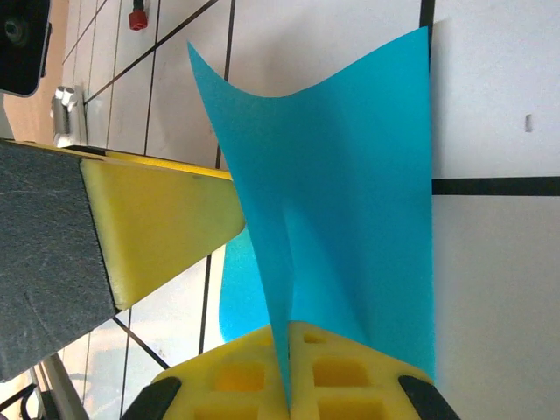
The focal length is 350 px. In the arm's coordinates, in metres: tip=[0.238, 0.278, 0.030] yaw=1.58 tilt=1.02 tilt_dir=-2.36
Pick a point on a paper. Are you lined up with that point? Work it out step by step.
Paper: at (350, 202)
Spot straight below the gripper: (328, 334)
Gap right in the image ≈ 0.012 m
Gap up in the image ≈ 0.038 m
Image right, in the arm's axes = (cos(yaw), sin(yaw)) = (cos(1.58), sin(1.58)) = (-0.009, 1.000)
Image up, in the arm's axes = (-sin(yaw), cos(yaw)) = (-1.000, -0.009)
Move = gap right · image right + gap up · image up = 0.012 · (-0.009, 1.000) + 0.038 · (-1.000, -0.009) = (-0.038, 0.012) m
Target = tip + move = (0.238, 0.278) + (-0.038, 0.012) = (0.200, 0.290) m
Length of the move = √((-0.038)² + 0.012²) = 0.040 m
Lined up (within 0.02 m)? 0.040 ≥ 0.02, so no
